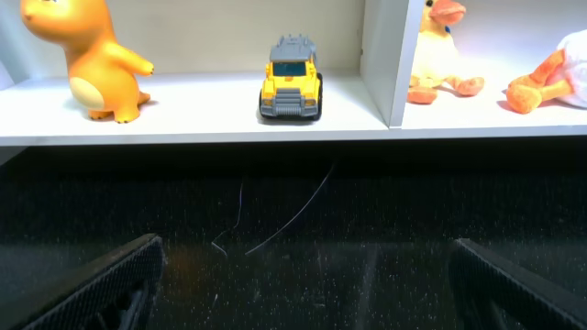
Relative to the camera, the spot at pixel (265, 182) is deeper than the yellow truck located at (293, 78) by 4 in.
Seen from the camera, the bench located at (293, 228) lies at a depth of 12 in.
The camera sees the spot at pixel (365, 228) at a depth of 12 in.
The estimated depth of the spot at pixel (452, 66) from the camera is 13 in.
